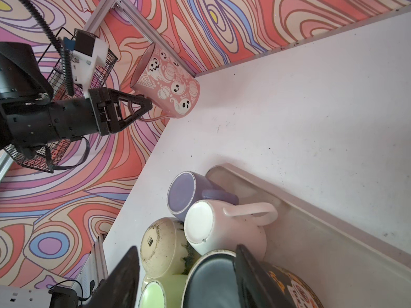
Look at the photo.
To grasp the pink mug at 171,85, the gripper must open about 8.2 cm.
